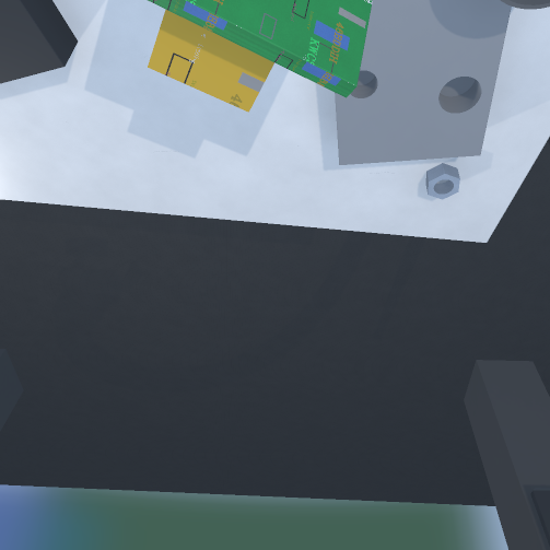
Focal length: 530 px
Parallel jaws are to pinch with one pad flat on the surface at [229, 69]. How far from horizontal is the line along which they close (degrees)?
90°
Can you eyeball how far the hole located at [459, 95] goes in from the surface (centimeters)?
2.5 centimetres
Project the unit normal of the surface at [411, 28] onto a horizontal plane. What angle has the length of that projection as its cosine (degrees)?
90°
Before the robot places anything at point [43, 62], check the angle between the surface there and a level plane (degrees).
0°
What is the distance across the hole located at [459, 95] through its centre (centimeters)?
3.6 centimetres
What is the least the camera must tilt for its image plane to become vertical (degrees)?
38°
